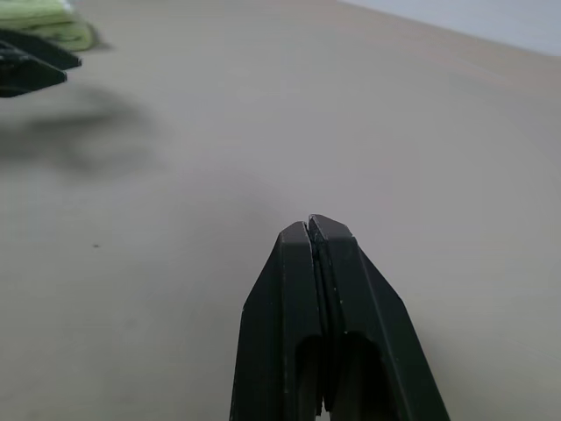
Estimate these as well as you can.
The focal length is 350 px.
Input: i need the depth for the spot at pixel (345, 234)
Use cm.
Output: 7.7cm
Input: How far does the spot at pixel (287, 255) sit from the spot at pixel (250, 303)? Use cm.
Output: 1.3cm
Input: how far away is the spot at pixel (325, 404) from the camera in this shot
Use cm.
Output: 6.5cm
